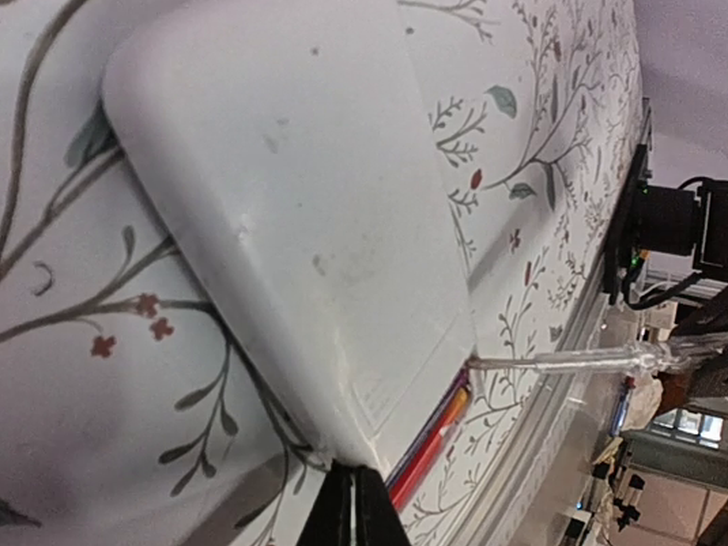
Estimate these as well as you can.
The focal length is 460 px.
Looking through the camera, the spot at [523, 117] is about 16.7 centimeters away.
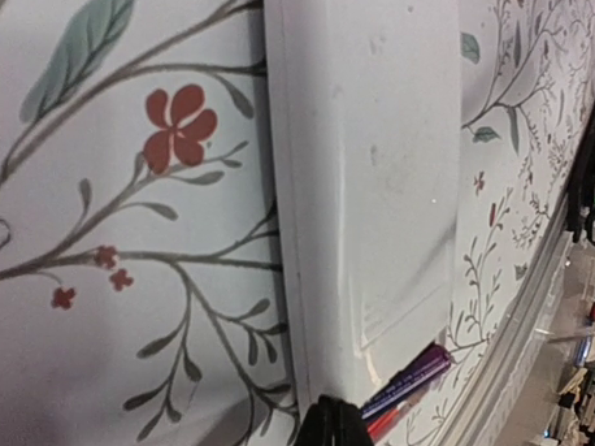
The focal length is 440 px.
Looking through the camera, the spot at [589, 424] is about 251.1 centimeters away.
